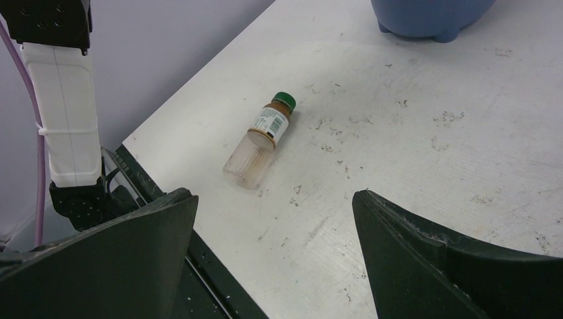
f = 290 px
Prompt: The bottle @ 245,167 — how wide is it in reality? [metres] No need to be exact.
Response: Approx. 0.05 m.

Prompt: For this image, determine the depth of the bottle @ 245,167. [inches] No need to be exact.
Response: Approx. 18 in.

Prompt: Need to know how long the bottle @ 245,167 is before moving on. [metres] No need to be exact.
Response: Approx. 0.17 m.

